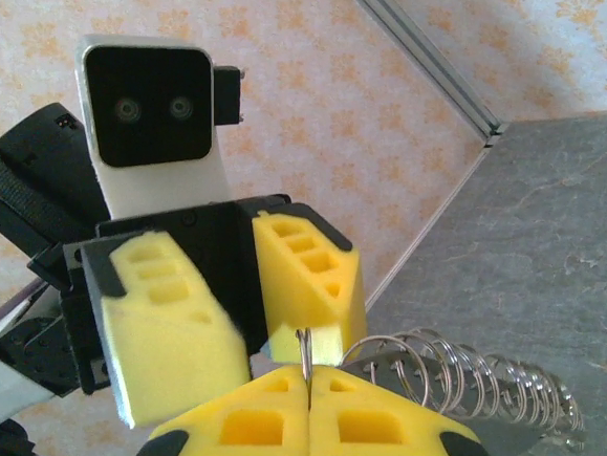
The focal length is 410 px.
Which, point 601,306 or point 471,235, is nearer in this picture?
point 601,306

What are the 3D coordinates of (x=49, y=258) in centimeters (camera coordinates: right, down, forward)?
(-13.7, 1.6, 22.3)

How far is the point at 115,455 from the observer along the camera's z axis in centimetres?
71.2

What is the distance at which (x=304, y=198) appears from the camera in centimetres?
74.6

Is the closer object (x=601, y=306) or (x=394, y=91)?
(x=601, y=306)

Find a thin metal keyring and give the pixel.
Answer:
(306,350)

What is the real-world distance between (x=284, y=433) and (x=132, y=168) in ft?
0.402

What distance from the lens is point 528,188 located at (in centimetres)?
58.1

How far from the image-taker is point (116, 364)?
4.08 inches

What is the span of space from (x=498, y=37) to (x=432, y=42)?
0.465 feet

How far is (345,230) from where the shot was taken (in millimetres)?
779

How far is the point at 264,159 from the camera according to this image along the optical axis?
715 millimetres

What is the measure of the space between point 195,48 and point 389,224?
27.04 inches

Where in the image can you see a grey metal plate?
[477, 429]

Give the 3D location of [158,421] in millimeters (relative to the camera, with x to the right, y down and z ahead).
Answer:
(-37, 49, 104)

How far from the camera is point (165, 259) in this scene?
0.126 m

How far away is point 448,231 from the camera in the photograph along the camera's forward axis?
0.670m

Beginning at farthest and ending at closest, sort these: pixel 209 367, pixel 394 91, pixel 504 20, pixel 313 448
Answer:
pixel 394 91 → pixel 504 20 → pixel 209 367 → pixel 313 448

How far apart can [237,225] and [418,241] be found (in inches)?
23.81
